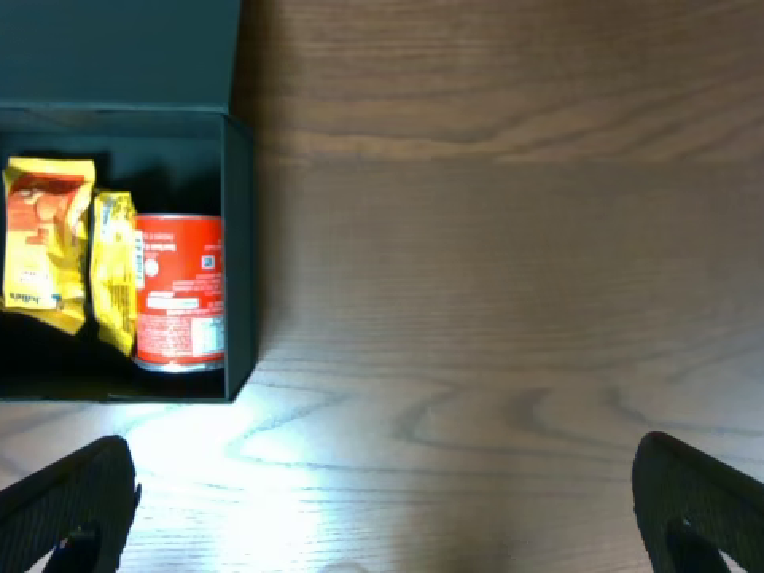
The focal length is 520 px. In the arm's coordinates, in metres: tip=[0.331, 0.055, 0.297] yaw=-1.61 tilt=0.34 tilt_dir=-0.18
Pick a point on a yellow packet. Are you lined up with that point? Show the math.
Yellow packet: pixel (113, 252)
Going straight down, the gripper lands at: (357, 294)
Gap right in the image ≈ -0.166 m
Gap up in the image ≈ 0.035 m
Image right, in the arm's axes = (cos(yaw), sin(yaw)) = (cos(-1.61), sin(-1.61)) = (-0.039, -0.999)
Image up, in the arm's axes = (-sin(yaw), cos(yaw)) = (0.999, -0.039)
Move = gap right × image right + gap up × image up = -0.166 × (-0.039, -0.999) + 0.035 × (0.999, -0.039) = (0.041, 0.164) m
New position = tip + move = (0.331, 0.055) + (0.041, 0.164) = (0.372, 0.219) m
Distance to move = √(0.041² + 0.164²) = 0.169 m
Lined up (within 0.02 m)? 0.169 ≥ 0.02, so no
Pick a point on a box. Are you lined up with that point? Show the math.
Box: pixel (46, 78)
Going straight down, the gripper lands at: (357, 294)
Gap right in the image ≈ -0.181 m
Gap up in the image ≈ 0.136 m
Image right, in the arm's axes = (cos(yaw), sin(yaw)) = (cos(-1.61), sin(-1.61)) = (-0.039, -0.999)
Image up, in the arm's axes = (-sin(yaw), cos(yaw)) = (0.999, -0.039)
Move = gap right × image right + gap up × image up = -0.181 × (-0.039, -0.999) + 0.136 × (0.999, -0.039) = (0.143, 0.176) m
New position = tip + move = (0.331, 0.055) + (0.143, 0.176) = (0.474, 0.231) m
Distance to move = √(0.143² + 0.176²) = 0.227 m
Lined up (within 0.02 m)? 0.227 ≥ 0.02, so no
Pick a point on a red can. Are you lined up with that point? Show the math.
Red can: pixel (180, 280)
Going straight down, the gripper lands at: (357, 294)
Gap right in the image ≈ -0.115 m
Gap up in the image ≈ 0.017 m
Image right, in the arm's axes = (cos(yaw), sin(yaw)) = (cos(-1.61), sin(-1.61)) = (-0.039, -0.999)
Image up, in the arm's axes = (-sin(yaw), cos(yaw)) = (0.999, -0.039)
Move = gap right × image right + gap up × image up = -0.115 × (-0.039, -0.999) + 0.017 × (0.999, -0.039) = (0.021, 0.114) m
New position = tip + move = (0.331, 0.055) + (0.021, 0.114) = (0.352, 0.169) m
Distance to move = √(0.021² + 0.114²) = 0.116 m
Lined up (within 0.02 m)? 0.116 ≥ 0.02, so no
